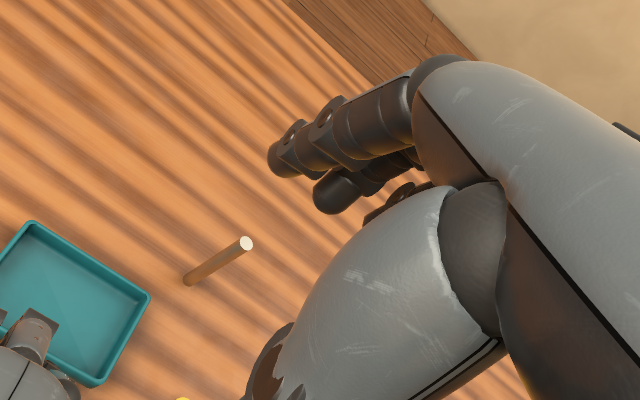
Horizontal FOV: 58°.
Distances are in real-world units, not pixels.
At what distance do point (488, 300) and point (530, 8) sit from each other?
3410 mm

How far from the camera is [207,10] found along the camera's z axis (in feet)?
3.011

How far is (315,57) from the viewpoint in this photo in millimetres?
1051

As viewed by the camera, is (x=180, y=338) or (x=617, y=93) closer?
(x=180, y=338)

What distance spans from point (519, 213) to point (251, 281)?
0.698 metres

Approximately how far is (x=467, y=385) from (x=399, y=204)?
3.074ft

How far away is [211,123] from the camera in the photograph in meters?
0.827

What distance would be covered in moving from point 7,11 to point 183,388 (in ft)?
1.611

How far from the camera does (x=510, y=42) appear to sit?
329.8cm

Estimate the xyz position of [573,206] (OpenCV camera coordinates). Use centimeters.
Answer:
(3.2, 0.1, 7.3)

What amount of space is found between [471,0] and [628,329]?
11.195 feet

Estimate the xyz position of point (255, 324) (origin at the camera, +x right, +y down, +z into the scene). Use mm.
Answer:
(-82, 159, 737)

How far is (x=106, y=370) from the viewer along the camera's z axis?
0.571 meters

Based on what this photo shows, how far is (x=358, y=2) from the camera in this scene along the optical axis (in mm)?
2804

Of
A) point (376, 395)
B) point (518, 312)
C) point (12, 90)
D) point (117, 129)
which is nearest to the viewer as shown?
point (518, 312)

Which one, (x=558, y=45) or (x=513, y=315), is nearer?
(x=513, y=315)

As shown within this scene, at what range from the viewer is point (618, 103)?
339.1 centimetres

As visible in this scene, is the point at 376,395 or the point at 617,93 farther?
the point at 617,93

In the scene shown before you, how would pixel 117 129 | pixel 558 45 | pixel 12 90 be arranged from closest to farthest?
1. pixel 12 90
2. pixel 117 129
3. pixel 558 45

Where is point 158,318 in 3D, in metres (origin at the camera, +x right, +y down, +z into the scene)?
(-0.184, 0.135, 0.657)

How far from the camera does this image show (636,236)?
65 mm

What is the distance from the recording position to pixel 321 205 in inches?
8.60

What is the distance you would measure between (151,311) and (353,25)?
2.267 meters
